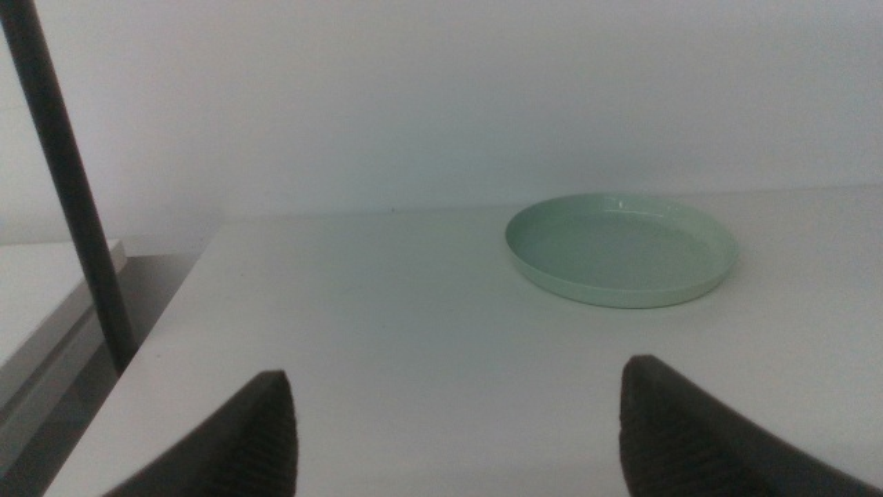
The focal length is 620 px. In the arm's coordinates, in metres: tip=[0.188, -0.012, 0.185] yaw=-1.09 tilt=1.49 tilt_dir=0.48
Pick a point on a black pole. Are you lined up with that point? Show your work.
Black pole: pixel (69, 181)
Where the gripper would land if lowered vertically: below the picture
Offset right in the picture: about -0.225 m
Offset up in the picture: about 0.264 m
Picture right, in the arm's axes = (cos(yaw), sin(yaw)) = (cos(-1.09), sin(-1.09)) = (0.462, -0.887)
Picture up, in the arm's axes = (-sin(yaw), cos(yaw)) = (0.887, 0.462)
Move = offset right * picture right + offset up * picture up = -0.225 * (0.462, -0.887) + 0.264 * (0.887, 0.462) = (0.130, 0.322) m
Goal = tip + move = (0.188, -0.012) + (0.130, 0.322) = (0.318, 0.310) m
Length of the move = sqrt(0.130^2 + 0.322^2) = 0.347 m
Lined up (within 0.02 m)? 0.347 >= 0.02, so no
